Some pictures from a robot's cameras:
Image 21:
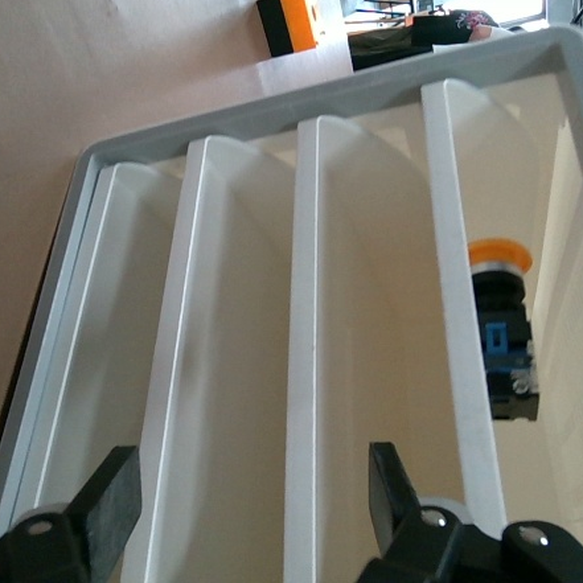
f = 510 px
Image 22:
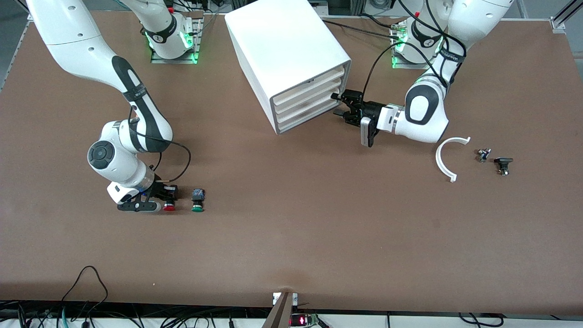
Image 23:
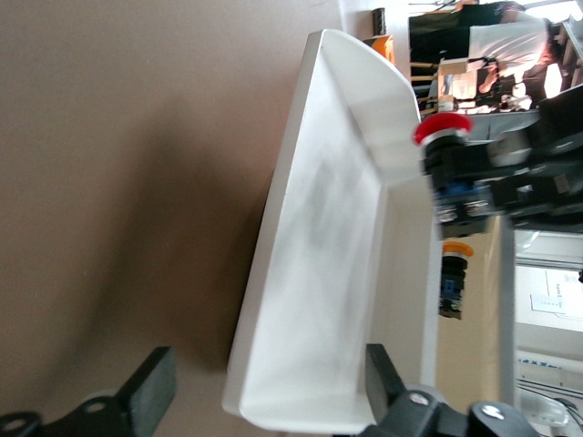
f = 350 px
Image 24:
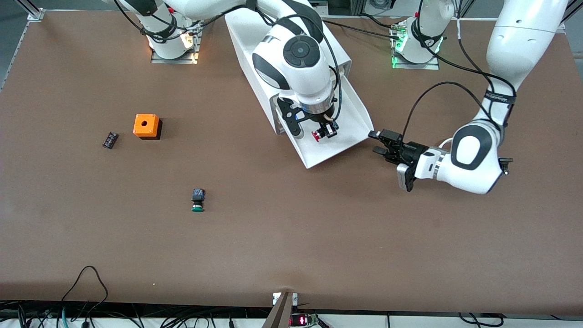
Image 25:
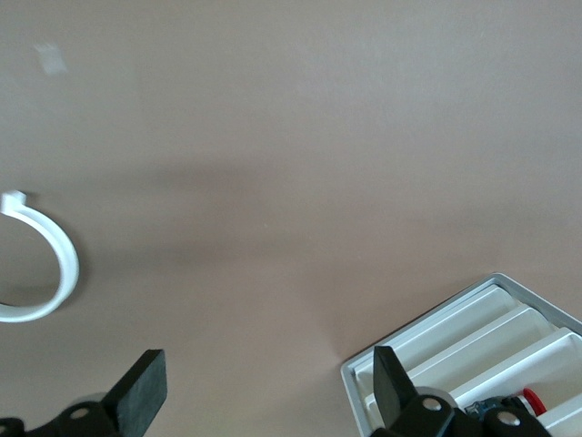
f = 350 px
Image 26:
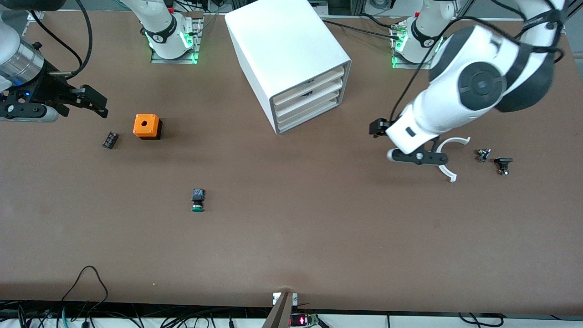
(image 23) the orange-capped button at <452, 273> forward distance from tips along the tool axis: 214 millimetres
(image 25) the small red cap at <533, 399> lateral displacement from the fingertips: 272 millimetres to the right
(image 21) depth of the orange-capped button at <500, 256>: 240 millimetres
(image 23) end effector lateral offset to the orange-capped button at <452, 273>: 181 millimetres to the right
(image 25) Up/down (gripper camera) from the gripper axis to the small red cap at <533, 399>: Down
